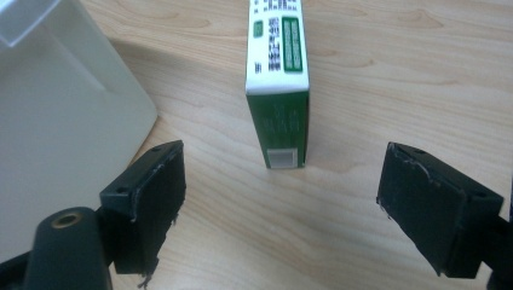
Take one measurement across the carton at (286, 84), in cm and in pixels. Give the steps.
Actual span: about 2.7 cm
Edge pixels: (246, 84), (309, 84)
Apparent span = 309 - 246 = 63 px
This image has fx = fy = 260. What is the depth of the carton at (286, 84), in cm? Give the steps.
Distance = focal length * actual span / apparent span = 260 * 2.7 / 63 = 11.1 cm
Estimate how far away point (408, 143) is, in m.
0.190
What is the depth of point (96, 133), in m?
0.164
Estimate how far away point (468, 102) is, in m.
0.199
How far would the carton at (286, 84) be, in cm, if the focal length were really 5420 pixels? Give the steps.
Distance = focal length * actual span / apparent span = 5420 * 2.7 / 63 = 232.3 cm
